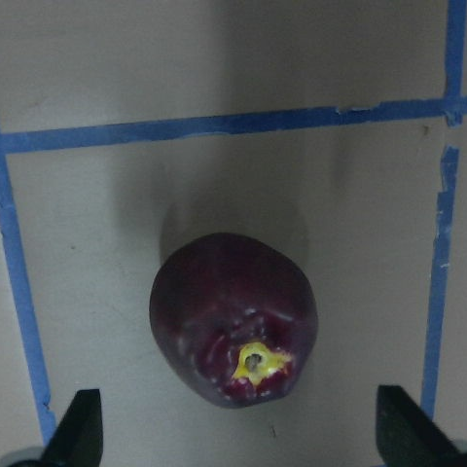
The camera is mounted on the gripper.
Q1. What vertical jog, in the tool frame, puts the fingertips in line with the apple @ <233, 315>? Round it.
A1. 2 cm up

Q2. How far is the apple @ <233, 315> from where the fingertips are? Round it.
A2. 3 cm

